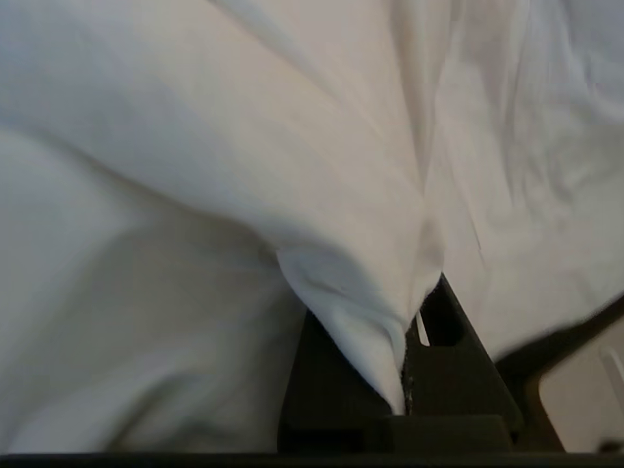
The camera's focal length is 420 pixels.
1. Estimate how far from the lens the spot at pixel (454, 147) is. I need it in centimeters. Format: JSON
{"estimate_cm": 37.5}
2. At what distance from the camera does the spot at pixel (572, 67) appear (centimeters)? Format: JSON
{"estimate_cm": 35.2}
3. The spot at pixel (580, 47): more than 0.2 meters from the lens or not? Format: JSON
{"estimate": true}
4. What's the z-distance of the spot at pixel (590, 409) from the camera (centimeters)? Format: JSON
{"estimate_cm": 42.5}
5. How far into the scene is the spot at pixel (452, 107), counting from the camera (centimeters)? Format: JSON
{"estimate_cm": 38.8}
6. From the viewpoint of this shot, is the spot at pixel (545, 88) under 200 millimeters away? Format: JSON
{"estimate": false}
